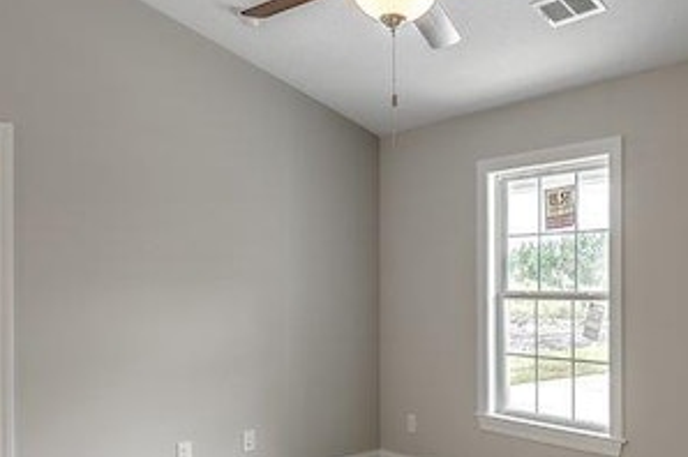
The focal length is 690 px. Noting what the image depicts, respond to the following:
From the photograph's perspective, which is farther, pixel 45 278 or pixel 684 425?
pixel 45 278

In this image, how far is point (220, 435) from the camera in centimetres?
433

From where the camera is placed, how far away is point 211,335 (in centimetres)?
435

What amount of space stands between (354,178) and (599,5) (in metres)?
2.37

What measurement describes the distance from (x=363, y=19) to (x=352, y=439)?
2.86m

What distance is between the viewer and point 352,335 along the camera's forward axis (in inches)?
197

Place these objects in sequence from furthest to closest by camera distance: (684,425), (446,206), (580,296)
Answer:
(446,206) > (580,296) > (684,425)

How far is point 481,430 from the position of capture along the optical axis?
4.29m

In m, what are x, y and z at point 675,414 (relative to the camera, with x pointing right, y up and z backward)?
(1.68, -0.94, -3.23)

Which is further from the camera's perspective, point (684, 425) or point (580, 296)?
point (580, 296)

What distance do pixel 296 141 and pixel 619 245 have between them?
225 cm

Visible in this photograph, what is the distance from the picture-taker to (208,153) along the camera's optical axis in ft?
14.5

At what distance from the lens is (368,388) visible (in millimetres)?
5057

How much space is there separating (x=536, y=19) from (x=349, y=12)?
965 mm

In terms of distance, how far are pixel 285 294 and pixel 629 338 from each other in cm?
224

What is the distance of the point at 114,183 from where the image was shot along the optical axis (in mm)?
4082

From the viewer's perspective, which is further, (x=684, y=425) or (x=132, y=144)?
(x=132, y=144)

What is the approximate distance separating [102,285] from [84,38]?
1314 mm

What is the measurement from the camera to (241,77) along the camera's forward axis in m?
4.56

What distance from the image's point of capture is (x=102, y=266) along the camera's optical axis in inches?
158

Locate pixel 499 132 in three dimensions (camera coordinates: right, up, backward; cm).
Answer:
(99, 59, -431)

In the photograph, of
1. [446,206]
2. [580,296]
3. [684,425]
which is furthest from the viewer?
[446,206]

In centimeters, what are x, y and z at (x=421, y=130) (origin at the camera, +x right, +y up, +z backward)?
(56, 67, -489)
